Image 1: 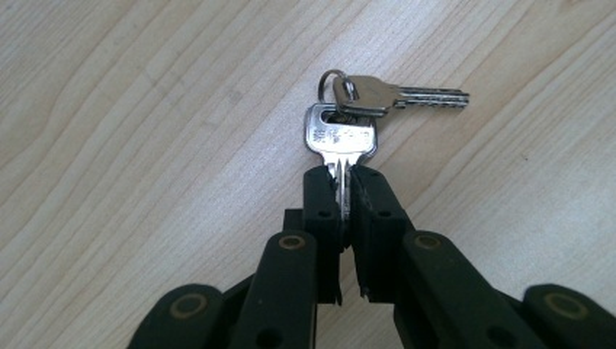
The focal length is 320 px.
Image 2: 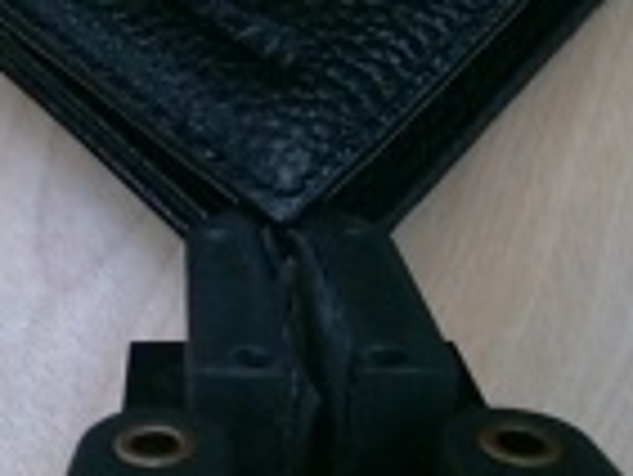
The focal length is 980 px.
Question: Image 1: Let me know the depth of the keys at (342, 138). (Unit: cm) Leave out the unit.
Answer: 9.8

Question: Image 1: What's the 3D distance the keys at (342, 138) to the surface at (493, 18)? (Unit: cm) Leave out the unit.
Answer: 8.1

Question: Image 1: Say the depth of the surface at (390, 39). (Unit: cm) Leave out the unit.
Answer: 12.3

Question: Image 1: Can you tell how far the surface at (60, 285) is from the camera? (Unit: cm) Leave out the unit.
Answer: 13.3

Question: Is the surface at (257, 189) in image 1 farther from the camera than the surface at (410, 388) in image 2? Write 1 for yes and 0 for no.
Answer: 1

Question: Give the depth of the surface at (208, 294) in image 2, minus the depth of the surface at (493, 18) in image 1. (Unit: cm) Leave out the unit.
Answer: -3.6

